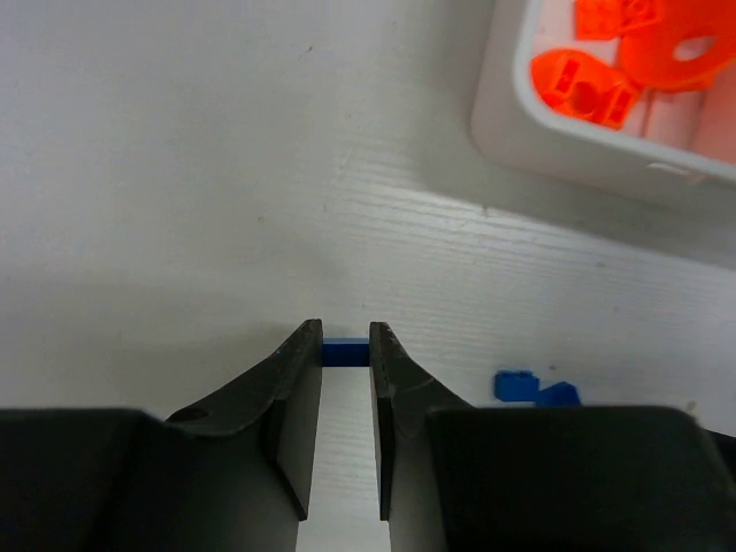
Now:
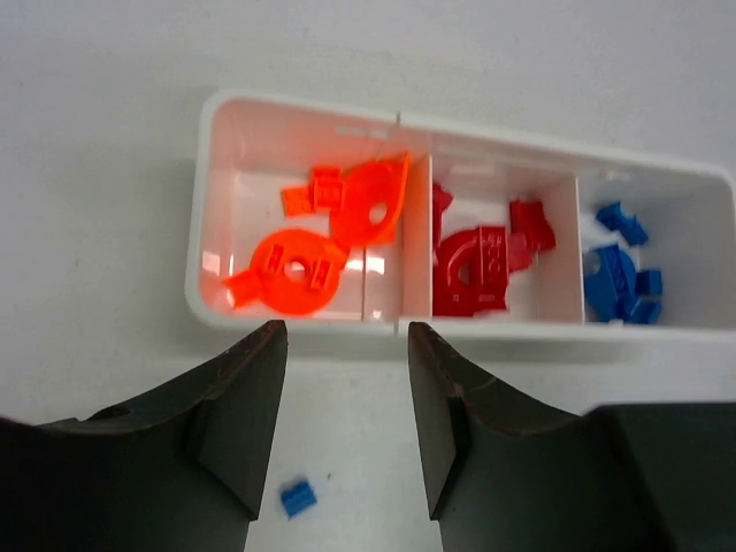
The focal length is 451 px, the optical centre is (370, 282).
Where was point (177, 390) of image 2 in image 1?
on the gripper
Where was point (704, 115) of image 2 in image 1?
out of view
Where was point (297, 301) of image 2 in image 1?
hidden
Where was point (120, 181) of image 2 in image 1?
out of view
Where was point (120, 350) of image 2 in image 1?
[346, 165]
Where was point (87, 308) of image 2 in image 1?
[317, 106]
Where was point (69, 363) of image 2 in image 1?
[290, 169]
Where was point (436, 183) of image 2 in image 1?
out of view
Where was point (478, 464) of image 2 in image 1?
on the gripper
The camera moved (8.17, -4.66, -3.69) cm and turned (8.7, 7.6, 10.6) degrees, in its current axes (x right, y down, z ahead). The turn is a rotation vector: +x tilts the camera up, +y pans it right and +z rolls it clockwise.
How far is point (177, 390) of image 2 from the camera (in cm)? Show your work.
Match in image 1: it moves with the camera, so can't triangulate
Estimated depth: about 8.8 cm
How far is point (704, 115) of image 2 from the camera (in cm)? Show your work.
Match in image 1: out of view, so can't triangulate
Estimated depth: about 33.9 cm
